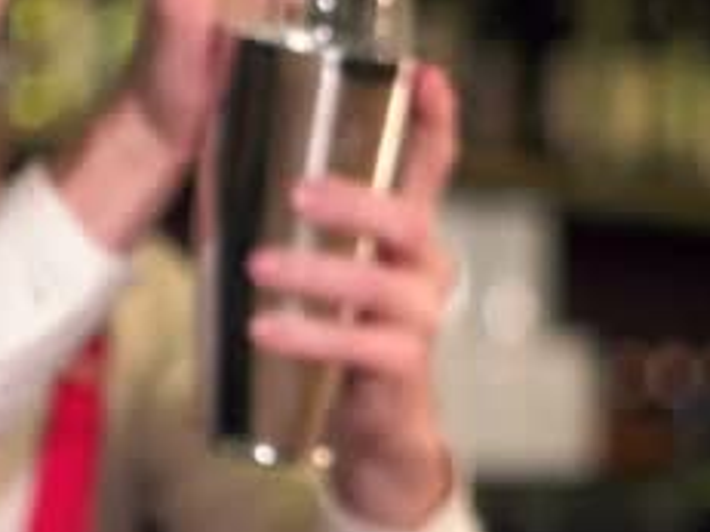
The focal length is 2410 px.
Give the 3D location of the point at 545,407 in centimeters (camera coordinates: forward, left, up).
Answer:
(279, -22, -16)

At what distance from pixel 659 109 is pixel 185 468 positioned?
5.77 feet

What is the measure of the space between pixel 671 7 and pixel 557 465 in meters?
0.84

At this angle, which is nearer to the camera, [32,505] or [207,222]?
[207,222]

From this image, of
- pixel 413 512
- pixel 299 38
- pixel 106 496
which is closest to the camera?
pixel 299 38

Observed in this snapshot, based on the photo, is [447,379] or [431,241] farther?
[447,379]

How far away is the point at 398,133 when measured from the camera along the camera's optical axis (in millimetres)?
1076

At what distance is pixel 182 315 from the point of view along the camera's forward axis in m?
1.75

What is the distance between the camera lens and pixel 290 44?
104 cm

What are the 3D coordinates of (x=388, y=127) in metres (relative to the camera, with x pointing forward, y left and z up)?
(1.07, -0.02, 0.06)

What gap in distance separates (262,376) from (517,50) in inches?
81.9

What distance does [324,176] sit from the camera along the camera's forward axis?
1.05m

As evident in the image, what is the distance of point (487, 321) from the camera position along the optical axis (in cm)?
281

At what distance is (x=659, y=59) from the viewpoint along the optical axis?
329 centimetres

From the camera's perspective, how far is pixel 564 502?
271 centimetres

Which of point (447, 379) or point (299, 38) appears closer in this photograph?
point (299, 38)

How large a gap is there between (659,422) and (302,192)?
218 centimetres

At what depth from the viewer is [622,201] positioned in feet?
10.2

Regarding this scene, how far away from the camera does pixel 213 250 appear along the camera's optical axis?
42.8 inches

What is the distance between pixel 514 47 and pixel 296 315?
2.09 metres

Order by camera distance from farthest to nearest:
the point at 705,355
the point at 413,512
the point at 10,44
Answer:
the point at 705,355 > the point at 10,44 > the point at 413,512

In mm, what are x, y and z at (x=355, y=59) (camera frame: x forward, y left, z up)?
(1041, 0, 88)

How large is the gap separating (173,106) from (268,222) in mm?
96
